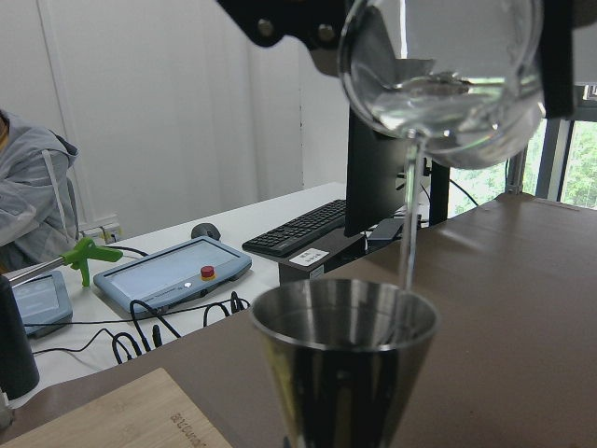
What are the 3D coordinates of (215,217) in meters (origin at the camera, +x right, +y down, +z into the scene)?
(-0.264, -0.027, 1.363)

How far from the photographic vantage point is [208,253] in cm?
105.3

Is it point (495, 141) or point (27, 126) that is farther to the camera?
point (27, 126)

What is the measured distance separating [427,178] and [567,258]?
1.138 ft

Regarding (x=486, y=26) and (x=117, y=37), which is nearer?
(x=486, y=26)

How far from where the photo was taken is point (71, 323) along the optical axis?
0.836m

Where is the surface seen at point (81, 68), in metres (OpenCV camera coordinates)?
(-1.083, -0.786, 2.155)

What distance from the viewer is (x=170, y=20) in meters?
2.379

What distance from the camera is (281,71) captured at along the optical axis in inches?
88.08

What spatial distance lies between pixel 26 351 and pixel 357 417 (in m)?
0.725

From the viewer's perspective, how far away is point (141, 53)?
7.631 ft

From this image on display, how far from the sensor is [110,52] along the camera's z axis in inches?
87.60

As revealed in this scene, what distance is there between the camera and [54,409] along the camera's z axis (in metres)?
0.485

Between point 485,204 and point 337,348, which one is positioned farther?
point 485,204

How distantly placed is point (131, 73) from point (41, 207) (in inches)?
59.20

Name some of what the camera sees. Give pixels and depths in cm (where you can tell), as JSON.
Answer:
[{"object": "steel jigger", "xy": [344, 355], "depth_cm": 8.9}, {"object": "thin stream", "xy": [407, 225]}, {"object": "tilted glass cup", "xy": [438, 83]}]

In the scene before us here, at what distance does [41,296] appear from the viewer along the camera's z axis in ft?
2.913

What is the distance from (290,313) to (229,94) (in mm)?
2510
